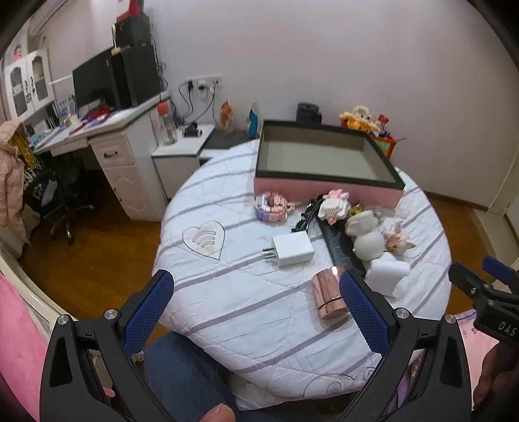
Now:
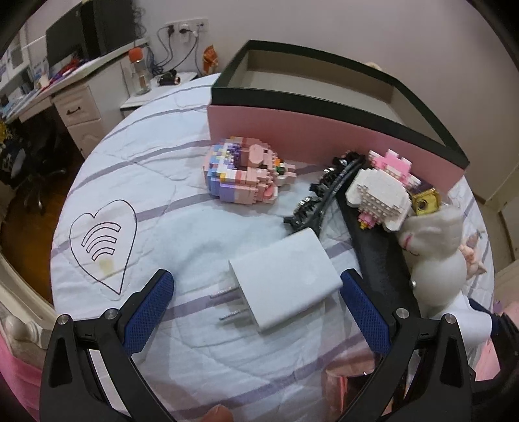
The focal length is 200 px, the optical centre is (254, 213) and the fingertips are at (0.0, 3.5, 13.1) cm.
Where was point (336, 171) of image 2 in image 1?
[313, 204]
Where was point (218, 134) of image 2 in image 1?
[258, 190]
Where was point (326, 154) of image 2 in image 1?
[309, 196]
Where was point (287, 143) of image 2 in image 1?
[291, 193]
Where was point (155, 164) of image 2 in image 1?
[226, 205]
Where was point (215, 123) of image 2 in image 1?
[256, 186]
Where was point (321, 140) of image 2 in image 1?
[306, 190]
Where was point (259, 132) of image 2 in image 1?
[277, 189]
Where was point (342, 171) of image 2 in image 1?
[315, 204]
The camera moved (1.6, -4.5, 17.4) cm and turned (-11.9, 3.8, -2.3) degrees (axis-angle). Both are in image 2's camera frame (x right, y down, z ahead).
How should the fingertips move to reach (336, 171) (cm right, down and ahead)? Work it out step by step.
In image 1: (313, 204)
Lens distortion: small
Corrected for the turn = (313, 204) rotated by (11.9, -3.8, 2.3) degrees = (301, 164)
Parallax in x = 301 - 336 = -35 px
Pixels from centre = 301 - 254 = 47 px
Depth = (focal length * move right - pixels from centre * move ahead) / parallax = (200 * 1.6 - 47 * 17.4) / (-35) = (320 - 817.8) / (-35) = -497.8 / (-35) = 14.2 cm
Right of the camera: about 6.3 cm
Down from the camera: about -3.2 cm
Offset = (right, down, depth) - fingertips = (6.3, -3.2, 14.2) - (0.0, 3.5, 13.1) = (6.3, -6.7, 1.1) cm
Between the fingers? no
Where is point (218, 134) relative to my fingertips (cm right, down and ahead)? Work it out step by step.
In image 1: (258, 190)
Lens distortion: too large to triangulate
Depth by eye: about 14.8 cm
Right of the camera: about -2.8 cm
Down from the camera: about -6.3 cm
Offset = (right, down, depth) - fingertips = (-2.8, -6.3, 14.8) - (0.0, 3.5, 13.1) = (-2.8, -9.8, 1.7) cm
Between the fingers? no
